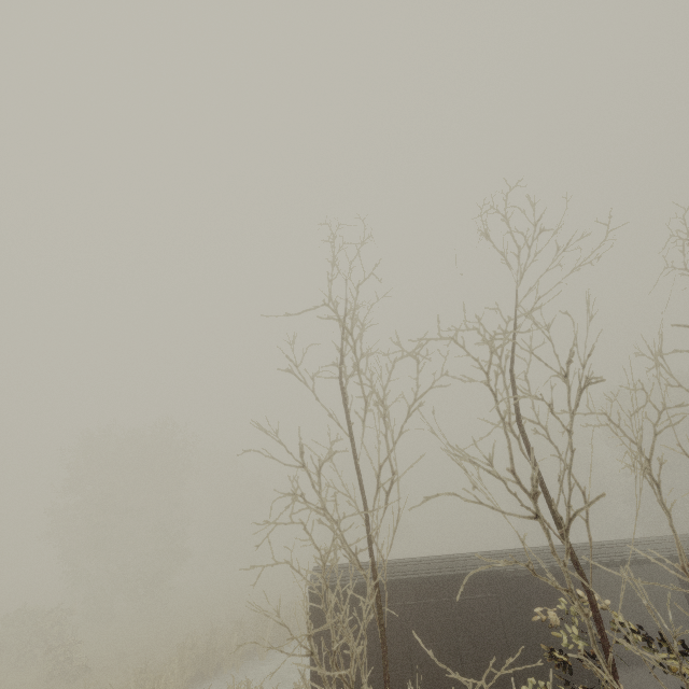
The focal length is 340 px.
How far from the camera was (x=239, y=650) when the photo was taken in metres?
19.2

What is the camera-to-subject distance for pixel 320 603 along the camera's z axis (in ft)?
31.6

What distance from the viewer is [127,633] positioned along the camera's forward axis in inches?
1002

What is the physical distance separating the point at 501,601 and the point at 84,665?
2299 centimetres

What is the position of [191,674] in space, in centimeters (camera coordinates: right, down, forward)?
(-760, 1634, 1706)

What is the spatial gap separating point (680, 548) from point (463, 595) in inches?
286

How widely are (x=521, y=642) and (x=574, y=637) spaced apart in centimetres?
659

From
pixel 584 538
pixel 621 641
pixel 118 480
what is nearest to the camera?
pixel 621 641

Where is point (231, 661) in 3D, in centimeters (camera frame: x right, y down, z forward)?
(-619, 1746, 1897)

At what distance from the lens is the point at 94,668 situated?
2014cm

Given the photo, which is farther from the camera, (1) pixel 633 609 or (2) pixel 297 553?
(2) pixel 297 553

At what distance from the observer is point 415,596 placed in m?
9.72

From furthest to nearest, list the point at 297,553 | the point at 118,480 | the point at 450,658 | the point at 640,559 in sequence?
the point at 297,553
the point at 118,480
the point at 640,559
the point at 450,658

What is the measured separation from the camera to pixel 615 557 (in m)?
10.3

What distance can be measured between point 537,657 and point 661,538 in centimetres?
647

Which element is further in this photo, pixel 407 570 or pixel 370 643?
pixel 407 570

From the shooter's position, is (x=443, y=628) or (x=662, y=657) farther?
(x=443, y=628)

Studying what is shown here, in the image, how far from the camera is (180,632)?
82.3ft
